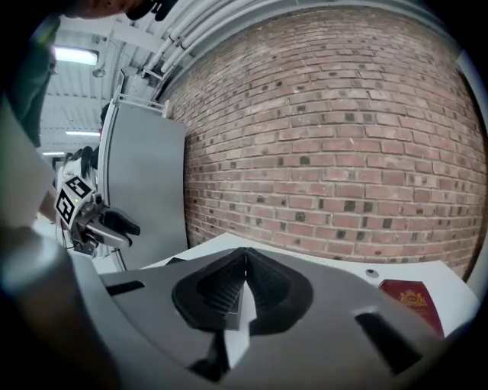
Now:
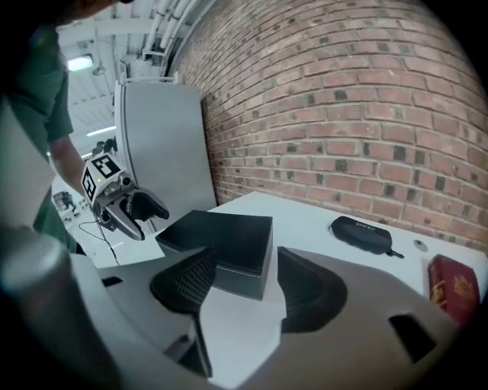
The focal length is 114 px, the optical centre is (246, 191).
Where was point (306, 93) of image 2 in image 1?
[277, 155]
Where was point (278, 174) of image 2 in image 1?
[248, 219]
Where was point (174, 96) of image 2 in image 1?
[161, 129]
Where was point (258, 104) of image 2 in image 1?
[237, 157]
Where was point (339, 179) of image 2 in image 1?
[299, 227]
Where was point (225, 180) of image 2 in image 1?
[198, 217]
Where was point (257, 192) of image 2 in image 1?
[228, 233]
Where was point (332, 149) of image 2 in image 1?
[293, 203]
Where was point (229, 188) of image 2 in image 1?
[201, 226]
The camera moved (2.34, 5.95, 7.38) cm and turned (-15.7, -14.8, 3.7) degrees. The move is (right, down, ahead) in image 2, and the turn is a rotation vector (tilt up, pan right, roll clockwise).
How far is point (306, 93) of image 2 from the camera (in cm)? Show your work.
Same point in image 1: (277, 155)
Lens distortion: too large to triangulate
Depth by eye ≈ 30.9 cm
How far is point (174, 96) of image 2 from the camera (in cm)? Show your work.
Same point in image 1: (161, 129)
Lens distortion: too large to triangulate
Depth by eye ≈ 53.5 cm
